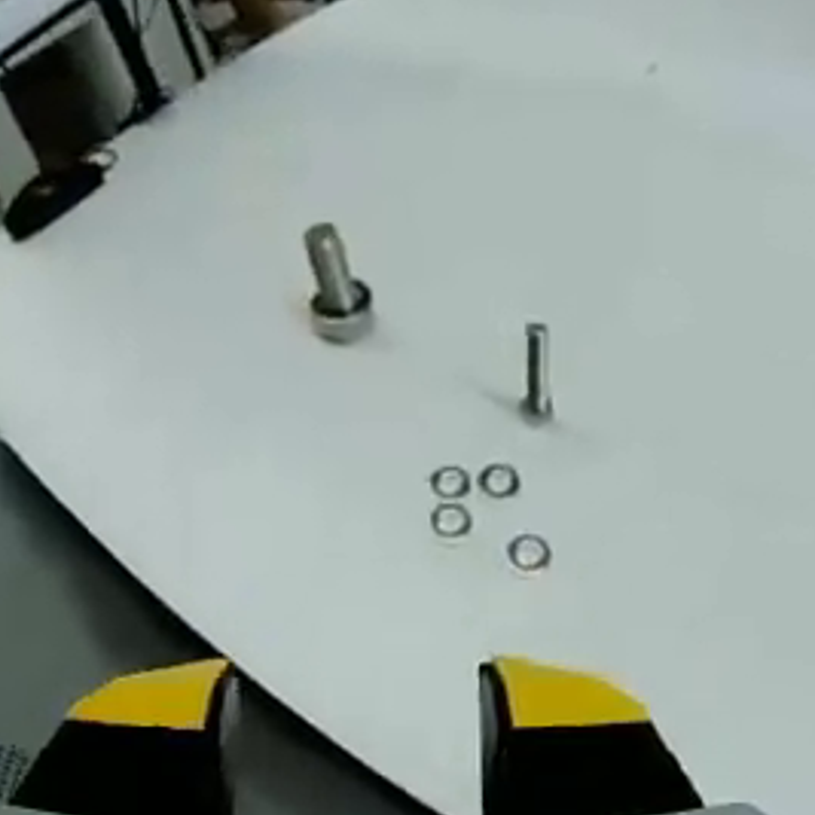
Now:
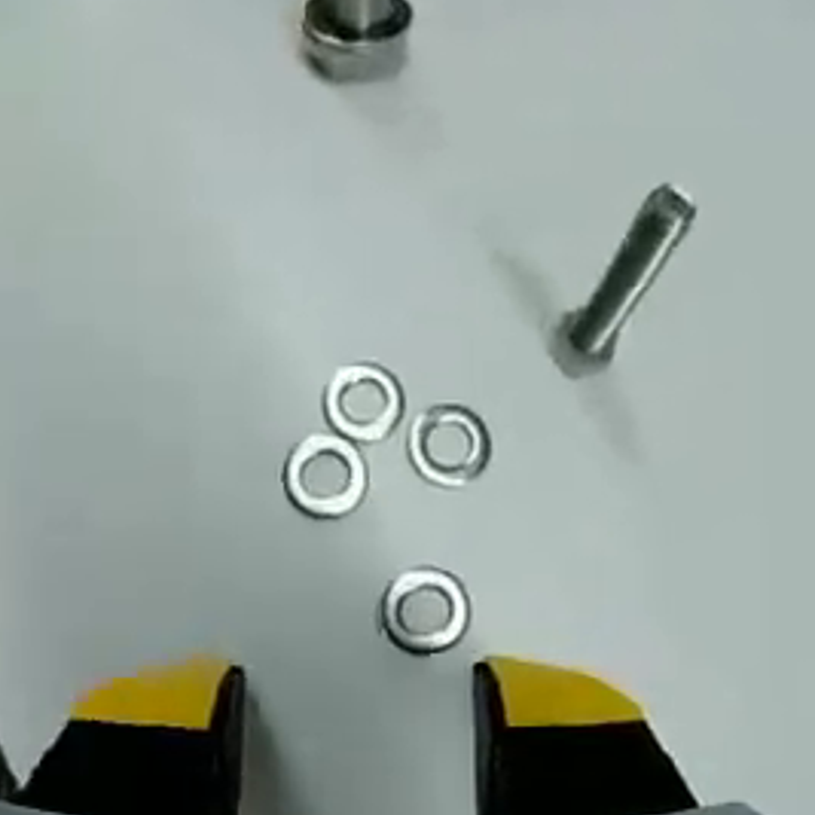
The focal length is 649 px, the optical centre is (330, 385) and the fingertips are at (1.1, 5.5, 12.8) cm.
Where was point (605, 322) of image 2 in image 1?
[540, 395]
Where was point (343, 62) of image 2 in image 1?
[347, 331]
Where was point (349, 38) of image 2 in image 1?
[342, 316]
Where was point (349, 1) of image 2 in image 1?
[336, 296]
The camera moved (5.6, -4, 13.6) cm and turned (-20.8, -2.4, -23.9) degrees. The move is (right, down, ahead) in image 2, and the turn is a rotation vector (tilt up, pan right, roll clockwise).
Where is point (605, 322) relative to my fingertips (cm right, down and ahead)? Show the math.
Same point in image 1: (540, 395)
Lens distortion: too large to triangulate
Estimated depth ≈ 13.8 cm
Right of the camera ≈ 6.3 cm
Down from the camera ≈ -1.4 cm
Offset = (right, down, depth) − fingertips = (6.3, -1.4, 13.8) − (1.1, 5.5, 12.8) = (5.2, -6.9, 1.0) cm
Would closing now pinch that exact spot? no
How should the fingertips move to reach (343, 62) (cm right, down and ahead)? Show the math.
Same point in image 1: (347, 331)
Lens distortion: significant, but it mostly cancels in the depth
Without the rotation = (347, 331) rotated by (20.8, 2.4, 23.9) degrees = (452, 101)
Parallax in x = 452 − 343 = 109 px
Pixels from centre = 452 − 330 = 122 px
Depth = (focal length × move right − pixels from centre × move ahead) / parallax = (649 × 5.6 − 122 × 13.6) / 109 = (3634.4 − 1659.2) / 109 = 1975.2 / 109 = 18.1 cm
Right of the camera ≈ 0.4 cm
Down from the camera ≈ -9.9 cm
Offset = (right, down, depth) − fingertips = (0.4, -9.9, 18.1) − (1.1, 5.5, 12.8) = (-0.7, -15.4, 5.3) cm
Would closing now pinch that exact spot? no
